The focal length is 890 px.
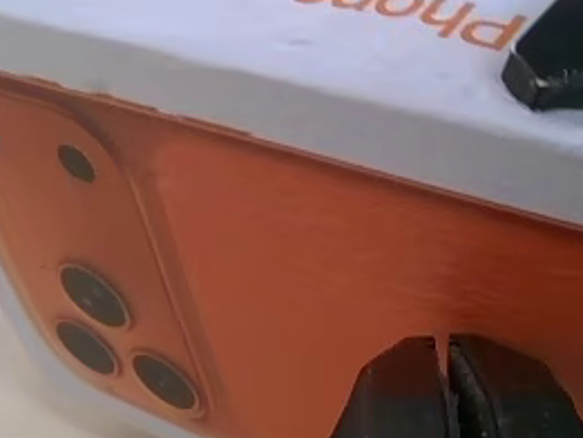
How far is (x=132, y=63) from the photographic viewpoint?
0.354 feet

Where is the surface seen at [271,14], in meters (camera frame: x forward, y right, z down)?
(0.104, -0.002, -0.023)

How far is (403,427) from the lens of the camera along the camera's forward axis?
7.5 centimetres

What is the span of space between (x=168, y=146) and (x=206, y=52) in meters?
0.017

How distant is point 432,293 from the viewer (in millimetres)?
102

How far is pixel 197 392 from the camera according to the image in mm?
156

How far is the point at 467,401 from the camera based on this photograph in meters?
0.084

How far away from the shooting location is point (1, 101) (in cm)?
12.9

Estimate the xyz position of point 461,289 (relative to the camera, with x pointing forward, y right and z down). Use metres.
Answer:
(0.099, 0.019, 0.008)

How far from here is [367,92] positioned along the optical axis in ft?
0.299

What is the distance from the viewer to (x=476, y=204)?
0.090 meters

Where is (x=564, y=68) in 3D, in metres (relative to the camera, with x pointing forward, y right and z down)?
(0.082, 0.026, -0.014)

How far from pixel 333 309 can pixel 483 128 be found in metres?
0.040

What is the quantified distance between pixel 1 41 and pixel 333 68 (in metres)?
0.049

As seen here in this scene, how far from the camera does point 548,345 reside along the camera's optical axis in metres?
0.096

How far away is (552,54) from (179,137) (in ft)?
0.158

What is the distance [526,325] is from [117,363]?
9.3 centimetres
